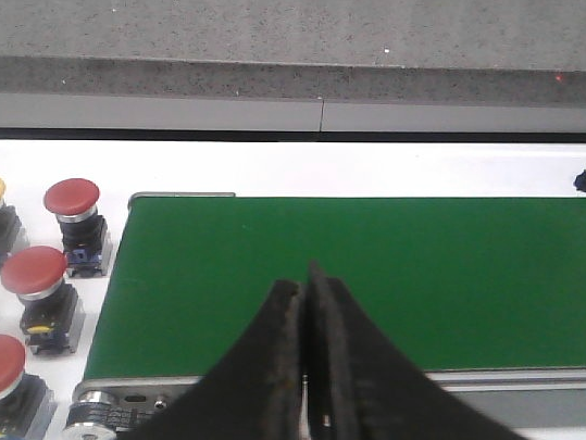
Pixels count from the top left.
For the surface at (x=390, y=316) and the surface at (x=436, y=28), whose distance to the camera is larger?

the surface at (x=436, y=28)

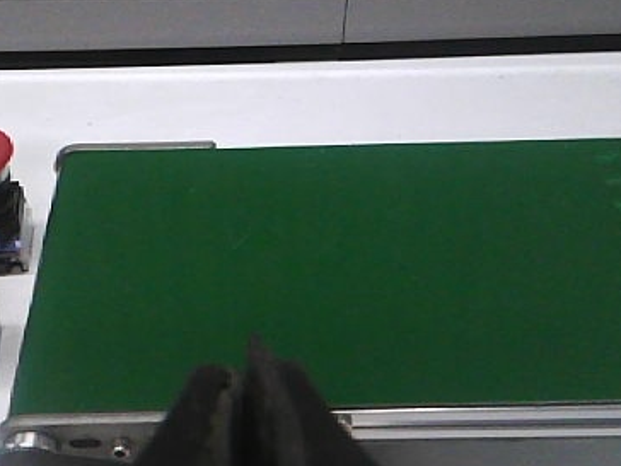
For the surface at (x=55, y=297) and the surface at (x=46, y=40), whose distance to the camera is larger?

the surface at (x=46, y=40)

